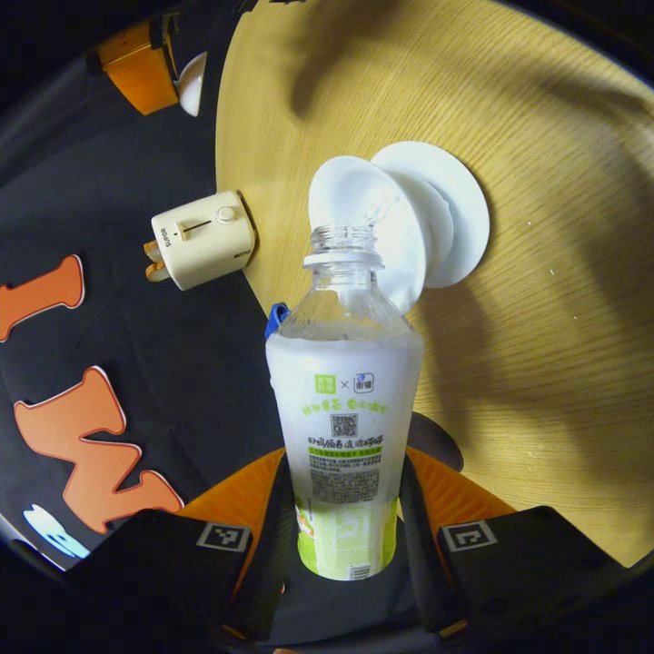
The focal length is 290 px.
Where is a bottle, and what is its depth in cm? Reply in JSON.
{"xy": [343, 351], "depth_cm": 8.5}
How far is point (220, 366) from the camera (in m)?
0.597
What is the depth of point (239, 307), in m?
0.653
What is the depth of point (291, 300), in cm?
50.7
